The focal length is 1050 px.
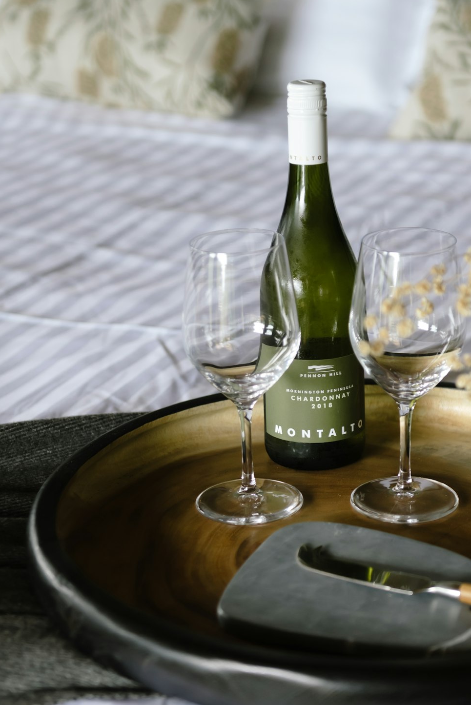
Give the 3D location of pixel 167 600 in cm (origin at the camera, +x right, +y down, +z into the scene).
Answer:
(-5, 17, 72)

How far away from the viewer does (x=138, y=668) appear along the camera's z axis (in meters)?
0.63

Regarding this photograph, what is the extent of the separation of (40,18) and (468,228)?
1.20m

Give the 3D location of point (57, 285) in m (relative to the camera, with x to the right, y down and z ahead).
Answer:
(-0.24, -0.09, 1.41)

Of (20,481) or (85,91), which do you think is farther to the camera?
(85,91)

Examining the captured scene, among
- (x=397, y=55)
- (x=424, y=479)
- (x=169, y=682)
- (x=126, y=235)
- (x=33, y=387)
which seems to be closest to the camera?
(x=169, y=682)

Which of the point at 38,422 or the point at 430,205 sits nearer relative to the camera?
the point at 38,422

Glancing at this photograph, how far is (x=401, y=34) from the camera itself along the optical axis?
221cm

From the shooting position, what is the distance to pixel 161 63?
2.17m

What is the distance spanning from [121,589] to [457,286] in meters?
0.31

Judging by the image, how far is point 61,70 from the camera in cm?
226

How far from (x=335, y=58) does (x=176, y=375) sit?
4.15 ft

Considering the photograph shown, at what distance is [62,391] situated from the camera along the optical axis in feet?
3.76

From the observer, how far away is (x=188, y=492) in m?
0.87

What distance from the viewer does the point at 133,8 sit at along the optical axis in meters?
2.19

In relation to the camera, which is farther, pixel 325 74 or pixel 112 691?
pixel 325 74

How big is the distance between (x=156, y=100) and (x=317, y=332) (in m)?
1.35

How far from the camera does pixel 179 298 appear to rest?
137cm

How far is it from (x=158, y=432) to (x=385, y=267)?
28 cm

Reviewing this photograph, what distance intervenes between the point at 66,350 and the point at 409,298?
0.55 metres

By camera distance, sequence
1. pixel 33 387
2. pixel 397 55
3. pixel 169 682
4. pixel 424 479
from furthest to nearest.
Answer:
1. pixel 397 55
2. pixel 33 387
3. pixel 424 479
4. pixel 169 682

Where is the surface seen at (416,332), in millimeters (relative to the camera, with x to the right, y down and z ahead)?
(137, -15, 789)

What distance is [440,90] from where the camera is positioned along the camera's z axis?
193 centimetres
